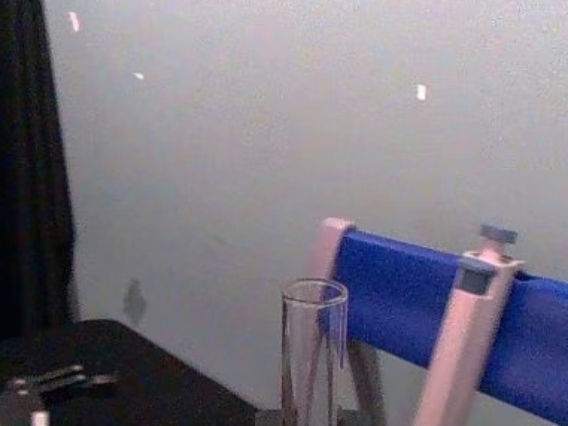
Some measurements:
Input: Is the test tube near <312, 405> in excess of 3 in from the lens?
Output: yes
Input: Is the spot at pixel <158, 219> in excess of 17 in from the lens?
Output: yes
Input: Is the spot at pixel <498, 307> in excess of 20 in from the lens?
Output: no
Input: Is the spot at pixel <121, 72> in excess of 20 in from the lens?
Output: yes
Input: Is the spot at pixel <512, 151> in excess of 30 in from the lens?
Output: no
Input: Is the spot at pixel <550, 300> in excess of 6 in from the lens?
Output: yes
